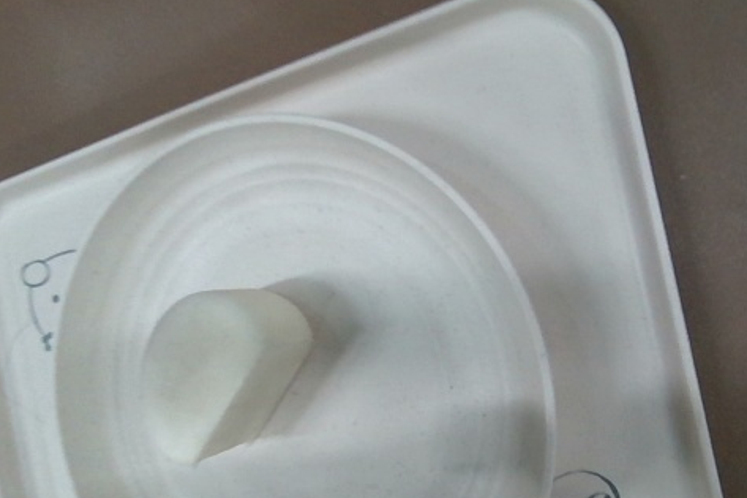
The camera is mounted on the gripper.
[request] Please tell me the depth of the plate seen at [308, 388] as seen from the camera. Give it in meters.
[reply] 0.229m
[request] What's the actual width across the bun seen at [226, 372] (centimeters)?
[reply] 4.9cm
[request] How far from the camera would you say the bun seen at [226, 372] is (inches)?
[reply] 7.7in
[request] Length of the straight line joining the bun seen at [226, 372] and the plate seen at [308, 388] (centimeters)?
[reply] 4.2cm
